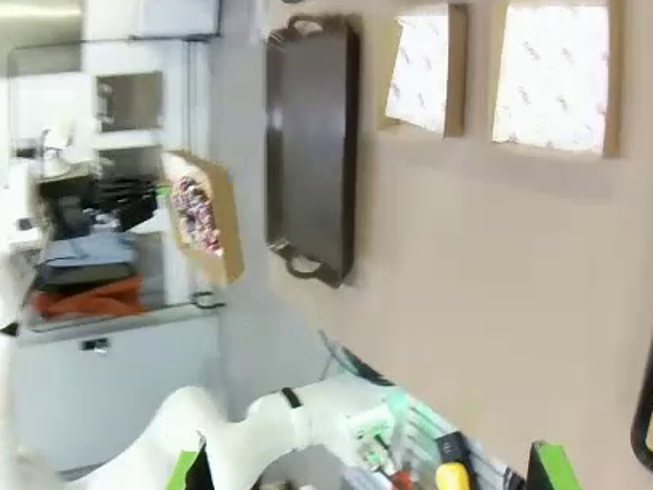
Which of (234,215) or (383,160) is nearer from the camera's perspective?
(234,215)

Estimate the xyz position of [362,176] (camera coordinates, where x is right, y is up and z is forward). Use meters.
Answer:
(0.048, 0.092, 0.778)

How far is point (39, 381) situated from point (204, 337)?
133.4 cm

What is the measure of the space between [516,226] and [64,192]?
499 mm

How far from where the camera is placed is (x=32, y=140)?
11.807 ft

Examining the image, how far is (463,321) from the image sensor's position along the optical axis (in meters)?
0.617

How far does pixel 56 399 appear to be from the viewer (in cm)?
393.4

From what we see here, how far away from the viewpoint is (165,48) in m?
3.881

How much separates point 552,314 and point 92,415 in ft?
14.031

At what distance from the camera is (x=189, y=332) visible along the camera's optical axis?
436.2 cm

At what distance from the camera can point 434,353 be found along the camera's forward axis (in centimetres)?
67.1

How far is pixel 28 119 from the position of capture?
3.557 meters

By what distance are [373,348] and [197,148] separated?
361.0 centimetres

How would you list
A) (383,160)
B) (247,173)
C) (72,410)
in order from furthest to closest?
(72,410) → (247,173) → (383,160)

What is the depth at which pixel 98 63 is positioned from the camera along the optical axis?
3697mm

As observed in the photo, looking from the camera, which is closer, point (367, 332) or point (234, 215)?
point (234, 215)

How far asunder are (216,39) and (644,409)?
4.001 m

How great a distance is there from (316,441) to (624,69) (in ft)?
2.630

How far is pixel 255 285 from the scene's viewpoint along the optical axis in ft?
11.835

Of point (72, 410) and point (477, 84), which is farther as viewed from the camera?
point (72, 410)

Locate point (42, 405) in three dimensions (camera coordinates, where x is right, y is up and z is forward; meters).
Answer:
(-2.150, -1.156, 3.894)

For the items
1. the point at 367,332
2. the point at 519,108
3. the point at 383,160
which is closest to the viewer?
the point at 519,108

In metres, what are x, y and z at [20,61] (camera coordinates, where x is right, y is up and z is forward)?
(-2.077, 1.273, 3.449)
